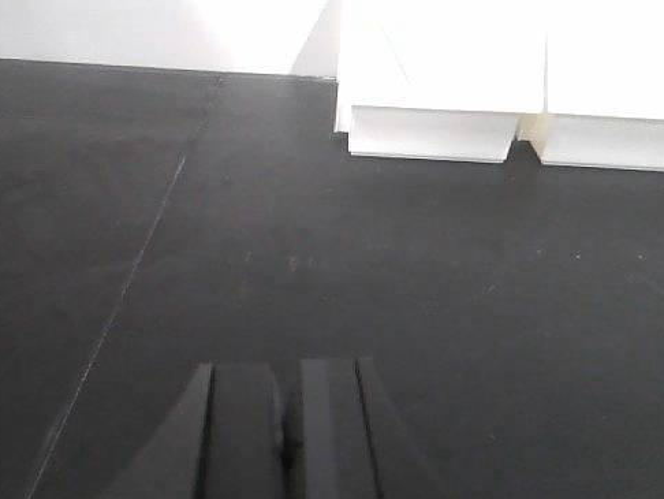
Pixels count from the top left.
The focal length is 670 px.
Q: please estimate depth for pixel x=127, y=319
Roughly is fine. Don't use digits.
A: Thirty-seven centimetres.
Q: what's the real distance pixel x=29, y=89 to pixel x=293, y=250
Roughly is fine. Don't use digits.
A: Thirty-seven centimetres.
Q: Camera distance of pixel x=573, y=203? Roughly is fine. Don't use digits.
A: Fifty-two centimetres.
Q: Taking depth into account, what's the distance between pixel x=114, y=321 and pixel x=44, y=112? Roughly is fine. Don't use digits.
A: Thirty-two centimetres.
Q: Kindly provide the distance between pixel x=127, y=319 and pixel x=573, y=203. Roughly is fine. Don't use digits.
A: Thirty-four centimetres.
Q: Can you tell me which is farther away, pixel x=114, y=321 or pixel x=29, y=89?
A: Pixel x=29, y=89.
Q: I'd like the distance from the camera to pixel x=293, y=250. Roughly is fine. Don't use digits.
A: Forty-four centimetres.
